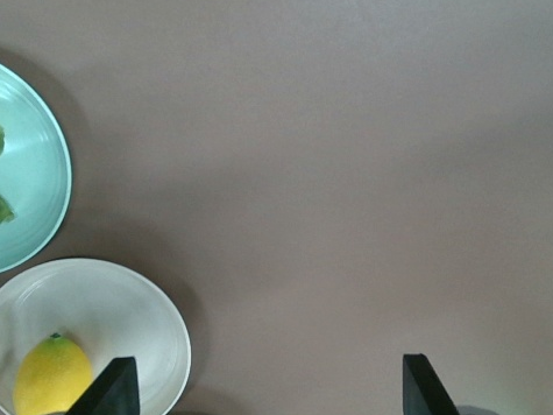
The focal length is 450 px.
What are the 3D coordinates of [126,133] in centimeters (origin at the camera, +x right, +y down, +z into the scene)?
(-13.4, -6.7, 41.1)

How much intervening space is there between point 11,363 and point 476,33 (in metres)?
0.536

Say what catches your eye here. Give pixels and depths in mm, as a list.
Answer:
- lemon (51, 377): 403 mm

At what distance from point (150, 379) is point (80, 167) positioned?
219 millimetres

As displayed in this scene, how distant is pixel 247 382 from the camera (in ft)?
1.576

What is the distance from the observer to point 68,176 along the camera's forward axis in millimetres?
394

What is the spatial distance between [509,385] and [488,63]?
13.86 inches

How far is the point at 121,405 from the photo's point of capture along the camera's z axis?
0.458ft

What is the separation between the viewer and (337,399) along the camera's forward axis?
490mm

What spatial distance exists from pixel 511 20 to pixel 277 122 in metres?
0.235

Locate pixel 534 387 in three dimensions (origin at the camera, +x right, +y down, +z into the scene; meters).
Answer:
(0.294, 0.204, 0.497)

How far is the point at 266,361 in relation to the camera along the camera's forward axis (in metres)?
0.475

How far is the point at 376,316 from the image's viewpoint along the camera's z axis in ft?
1.530

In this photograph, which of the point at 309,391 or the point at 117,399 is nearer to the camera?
the point at 117,399

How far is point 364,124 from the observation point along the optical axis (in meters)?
0.415

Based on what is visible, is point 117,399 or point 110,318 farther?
point 110,318

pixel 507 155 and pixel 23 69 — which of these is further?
pixel 507 155

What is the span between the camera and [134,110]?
1.330 ft
